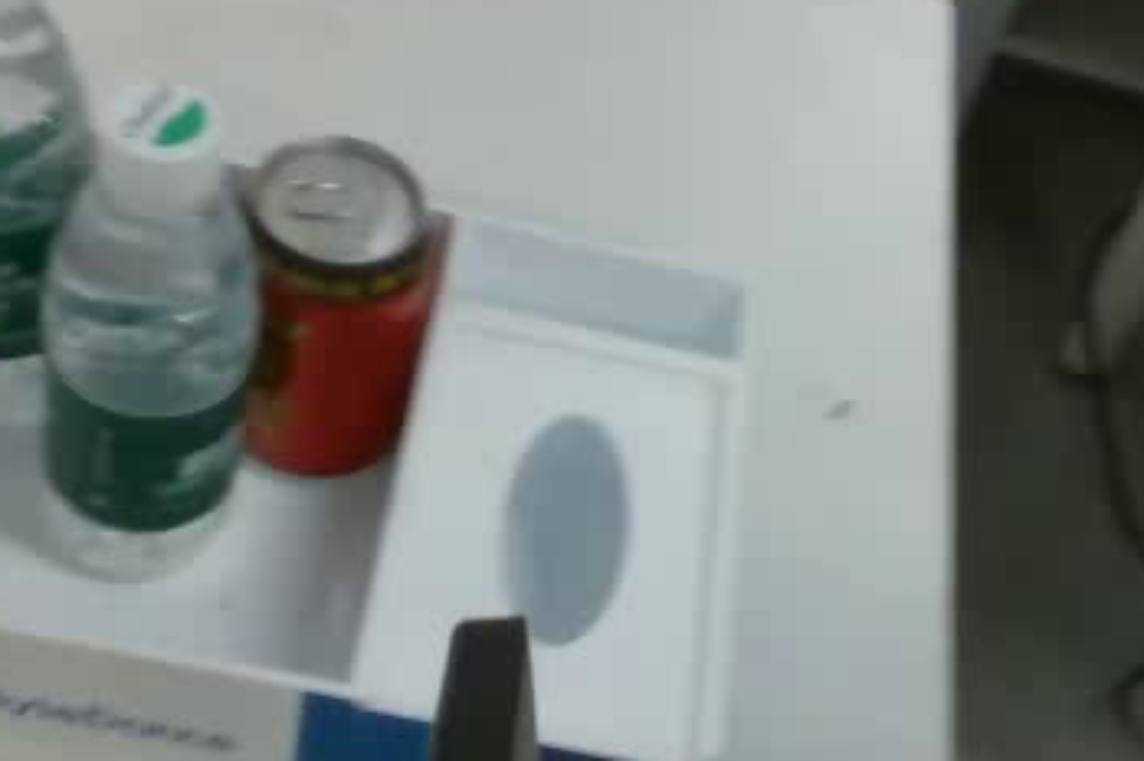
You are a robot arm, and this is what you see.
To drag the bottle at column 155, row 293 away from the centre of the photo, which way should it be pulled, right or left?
left
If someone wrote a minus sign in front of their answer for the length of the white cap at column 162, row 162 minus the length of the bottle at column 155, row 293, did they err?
no
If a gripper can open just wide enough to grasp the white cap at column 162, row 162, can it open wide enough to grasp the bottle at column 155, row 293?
no
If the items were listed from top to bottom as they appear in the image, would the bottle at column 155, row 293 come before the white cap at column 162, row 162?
no
